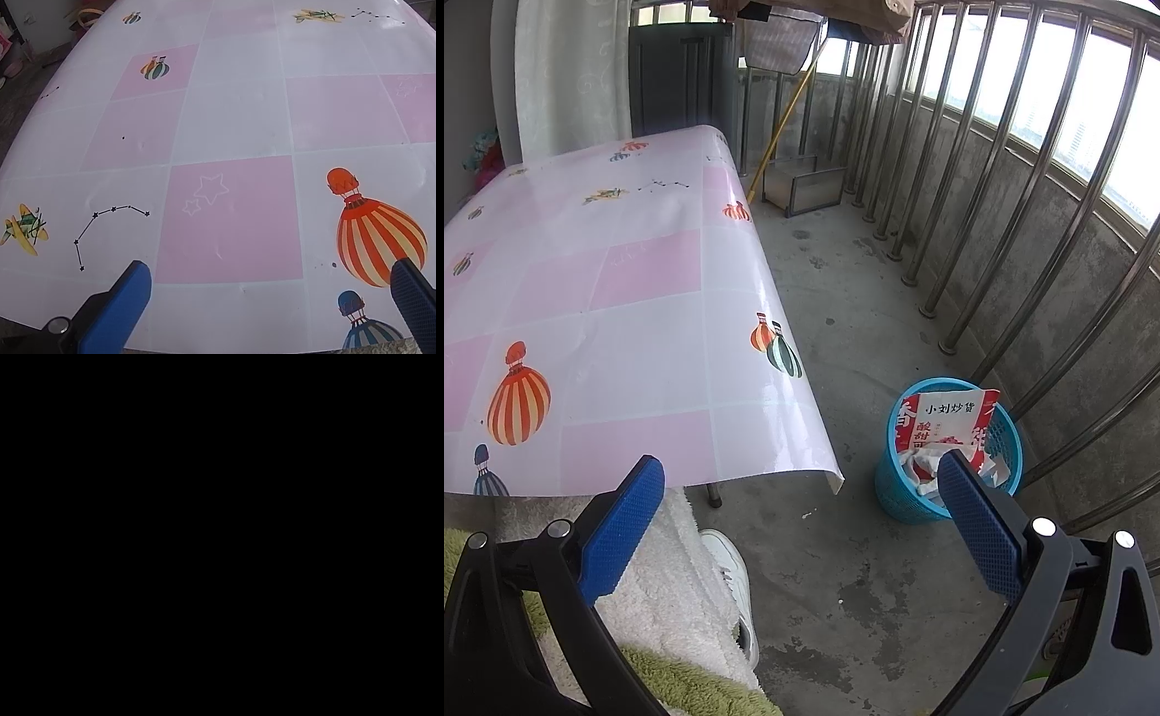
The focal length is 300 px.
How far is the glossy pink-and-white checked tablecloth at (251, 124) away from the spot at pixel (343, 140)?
8.4 cm
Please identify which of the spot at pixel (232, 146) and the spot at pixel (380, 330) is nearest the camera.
the spot at pixel (380, 330)
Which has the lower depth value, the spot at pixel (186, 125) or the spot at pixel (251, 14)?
the spot at pixel (186, 125)
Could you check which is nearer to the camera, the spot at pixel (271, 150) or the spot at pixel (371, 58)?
the spot at pixel (271, 150)
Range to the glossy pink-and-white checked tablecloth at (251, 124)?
27.3 cm
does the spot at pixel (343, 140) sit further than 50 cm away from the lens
no
